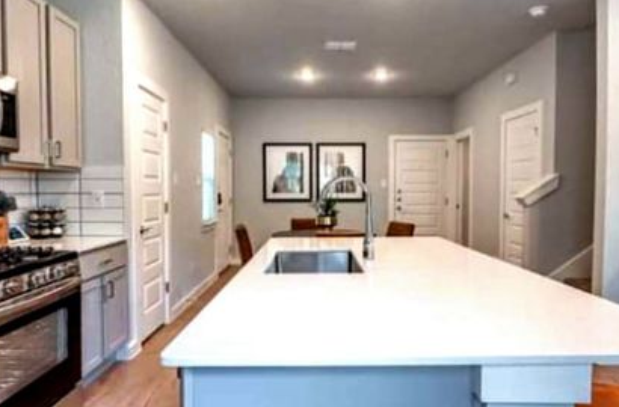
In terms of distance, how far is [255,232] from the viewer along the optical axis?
8.34 metres

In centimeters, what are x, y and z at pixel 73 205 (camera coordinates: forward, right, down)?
(359, -155, 1)

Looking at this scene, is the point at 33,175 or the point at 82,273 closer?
the point at 82,273

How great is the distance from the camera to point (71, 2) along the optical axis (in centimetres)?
359

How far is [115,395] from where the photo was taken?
302cm

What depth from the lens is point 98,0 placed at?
3.57 metres

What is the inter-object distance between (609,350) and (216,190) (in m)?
6.23

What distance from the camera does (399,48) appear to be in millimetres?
5382

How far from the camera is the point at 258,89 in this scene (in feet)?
24.9

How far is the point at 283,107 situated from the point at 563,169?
4.47 metres

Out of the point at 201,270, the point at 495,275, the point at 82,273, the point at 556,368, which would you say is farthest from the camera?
the point at 201,270

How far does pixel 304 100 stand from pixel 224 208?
2.08m

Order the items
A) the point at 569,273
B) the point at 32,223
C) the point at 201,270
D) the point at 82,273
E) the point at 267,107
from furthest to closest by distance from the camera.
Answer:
the point at 267,107, the point at 201,270, the point at 569,273, the point at 32,223, the point at 82,273

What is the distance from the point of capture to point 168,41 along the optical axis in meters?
4.68

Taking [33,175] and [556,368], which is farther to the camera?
[33,175]

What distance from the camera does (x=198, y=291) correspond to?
5802 millimetres

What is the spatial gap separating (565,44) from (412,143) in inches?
143

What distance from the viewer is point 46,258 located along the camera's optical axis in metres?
2.39

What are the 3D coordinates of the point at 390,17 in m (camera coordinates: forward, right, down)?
(4.37, 0.65, -1.51)

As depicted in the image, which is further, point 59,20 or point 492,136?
point 492,136

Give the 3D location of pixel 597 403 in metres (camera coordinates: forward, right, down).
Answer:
(1.48, 0.79, 0.55)

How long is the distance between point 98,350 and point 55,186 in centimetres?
117

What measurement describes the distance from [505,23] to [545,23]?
0.34 meters
